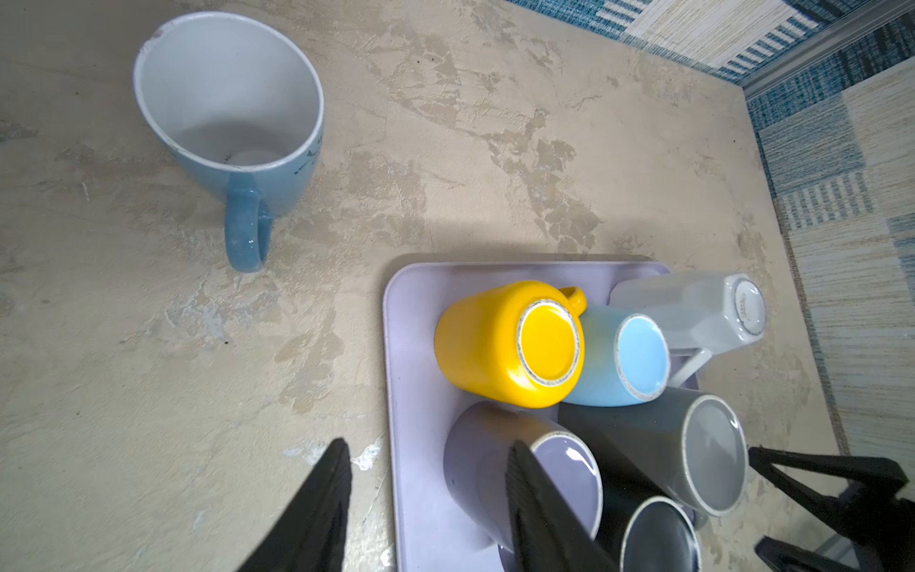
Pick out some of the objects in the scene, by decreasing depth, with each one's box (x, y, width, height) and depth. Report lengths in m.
white mug: [609, 271, 157, 116], 0.285 m
lavender tray: [383, 262, 286, 310], 0.252 m
gray mug: [443, 401, 160, 149], 0.237 m
blue mug: [564, 306, 107, 101], 0.225 m
gray mug: [559, 387, 189, 130], 0.221 m
light blue mug: [133, 12, 191, 260], 0.212 m
yellow mug: [435, 281, 152, 127], 0.197 m

